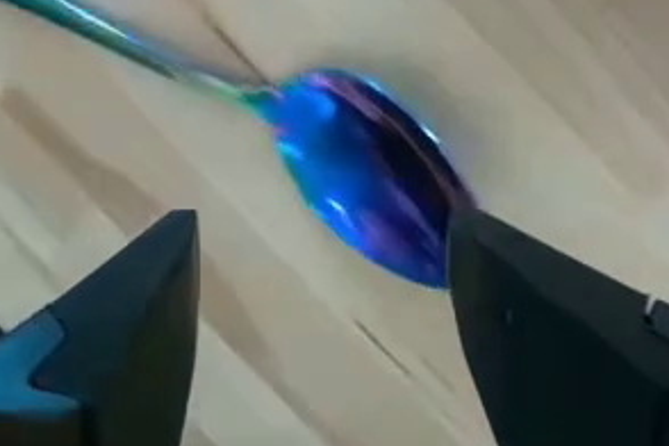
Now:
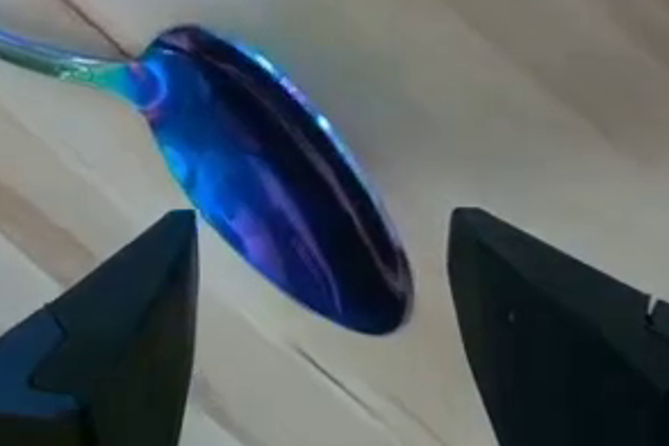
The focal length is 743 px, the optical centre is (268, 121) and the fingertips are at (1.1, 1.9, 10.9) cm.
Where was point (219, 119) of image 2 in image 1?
[345, 138]
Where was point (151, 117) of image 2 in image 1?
[279, 132]
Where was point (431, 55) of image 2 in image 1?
[506, 104]
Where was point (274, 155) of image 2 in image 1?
[393, 169]
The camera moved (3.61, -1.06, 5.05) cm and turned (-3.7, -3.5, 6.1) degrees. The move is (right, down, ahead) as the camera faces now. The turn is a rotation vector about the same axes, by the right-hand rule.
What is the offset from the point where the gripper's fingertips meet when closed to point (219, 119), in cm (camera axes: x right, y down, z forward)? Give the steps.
Match in image 1: (345, 138)
Lens distortion: small
Corrected for the turn = (345, 138) rotated by (3.7, 3.5, -6.1) degrees = (390, 79)
Shift in x = 390 - 219 = 171 px
Pixels from centre = 390 - 268 = 122 px
Depth = (focal length * move right - pixels from centre * move ahead) / shift = (743 * 3.61 - 122 * 5.05) / 171 = (2682.23 - 616.1) / 171 = 2066.13 / 171 = 12.1 cm
Right of the camera = (x - centre x) * depth / focal length = (219 - 268) * 12.1 / 743 = -0.8 cm
Down from the camera = (y - centre y) * depth / focal length = (119 - 121) * 12.1 / 743 = 0.0 cm
Offset = (right, down, depth) - fingertips = (-0.8, 0.0, 12.1) - (1.1, 1.9, 10.9) = (-1.9, -1.9, 1.2) cm
Is that point where the fingertips would close? no
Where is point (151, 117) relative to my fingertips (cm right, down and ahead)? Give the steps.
Match in image 1: (279, 132)
Lens distortion: small
Corrected for the turn = (279, 132) rotated by (3.7, 3.5, -6.1) degrees = (323, 80)
Shift in x = 323 - 151 = 172 px
Pixels from centre = 323 - 268 = 55 px
Depth = (focal length * move right - pixels from centre * move ahead) / shift = (743 * 3.61 - 55 * 5.05) / 172 = (2682.23 - 277.75) / 172 = 2404.48 / 172 = 14.0 cm
Right of the camera = (x - centre x) * depth / focal length = (151 - 268) * 14.0 / 743 = -2.2 cm
Down from the camera = (y - centre y) * depth / focal length = (117 - 121) * 14.0 / 743 = -0.1 cm
Offset = (right, down, depth) - fingertips = (-2.2, -0.1, 14.0) - (1.1, 1.9, 10.9) = (-3.3, -2.0, 3.1) cm
Is that point where the fingertips would close? no
